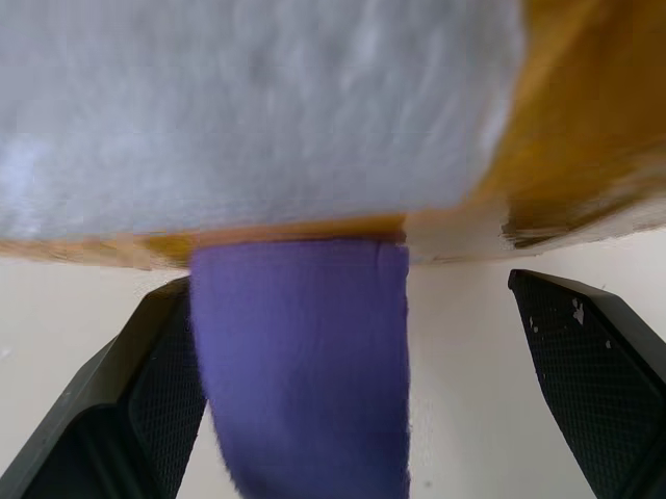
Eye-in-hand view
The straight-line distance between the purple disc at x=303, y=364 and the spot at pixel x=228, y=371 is 12 mm.
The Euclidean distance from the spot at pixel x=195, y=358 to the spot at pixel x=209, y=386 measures 16 mm.
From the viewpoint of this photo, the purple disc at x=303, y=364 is 60 mm away.
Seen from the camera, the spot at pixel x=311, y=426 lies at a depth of 60 mm.
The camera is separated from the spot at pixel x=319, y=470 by 62 mm.
